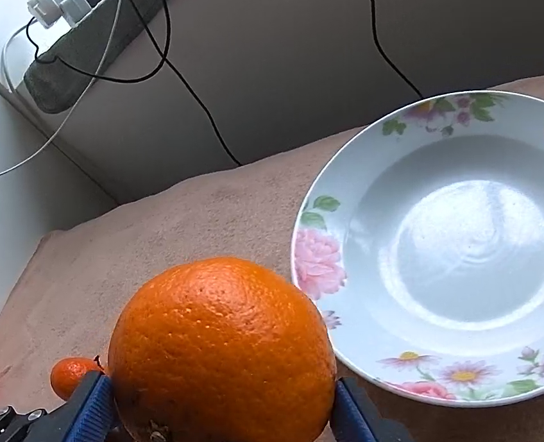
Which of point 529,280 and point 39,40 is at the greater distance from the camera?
point 39,40
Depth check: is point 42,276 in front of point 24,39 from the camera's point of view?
Yes.
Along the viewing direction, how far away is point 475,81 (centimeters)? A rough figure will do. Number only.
37
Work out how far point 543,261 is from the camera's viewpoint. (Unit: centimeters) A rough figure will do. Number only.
15
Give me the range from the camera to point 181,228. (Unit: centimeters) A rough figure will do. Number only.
33
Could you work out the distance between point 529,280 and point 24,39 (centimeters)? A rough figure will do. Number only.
70
